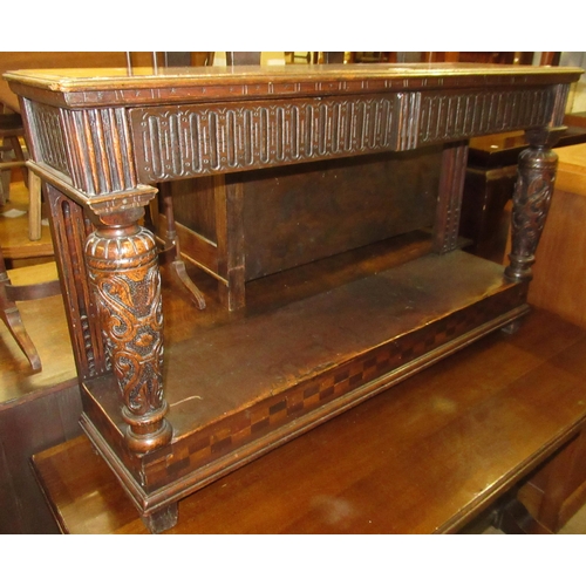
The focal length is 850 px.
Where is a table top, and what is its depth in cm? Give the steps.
Position in the image: (281, 77)
Endpoints: (9, 82), (581, 73)
Span in the image = sqrt((581 - 9)**2 + (82 - 73)**2) = 572 px
Actual span ~ 110.9 cm
Depth = focal length * actual span / span in the image = 850 * 110.9 / 572 = 164.8 cm
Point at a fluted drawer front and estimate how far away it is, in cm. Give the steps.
Position in the image: (320, 127)
Endpoints: (137, 144), (552, 106)
Span in the image = sqrt((552 - 137)**2 + (144 - 106)**2) = 417 px
Actual span ~ 84.5 cm
Depth = focal length * actual span / span in the image = 850 * 84.5 / 417 = 172.2 cm
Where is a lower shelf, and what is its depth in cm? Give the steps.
Position in the image: (300, 367)
Endpoints: (107, 458), (501, 276)
Span in the image = sqrt((501 - 107)**2 + (458 - 276)**2) = 434 px
Actual span ~ 103.5 cm
Depth = focal length * actual span / span in the image = 850 * 103.5 / 434 = 202.7 cm
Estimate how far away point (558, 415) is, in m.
2.16
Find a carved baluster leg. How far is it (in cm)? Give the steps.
Position in the image: (133, 321)
Endpoints: (116, 216), (149, 450)
Span in the image = sqrt((149 - 116)**2 + (450 - 216)**2) = 236 px
Actual span ~ 43.4 cm
Depth = focal length * actual span / span in the image = 850 * 43.4 / 236 = 156.3 cm
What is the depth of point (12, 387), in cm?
199.8
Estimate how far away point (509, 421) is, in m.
2.13
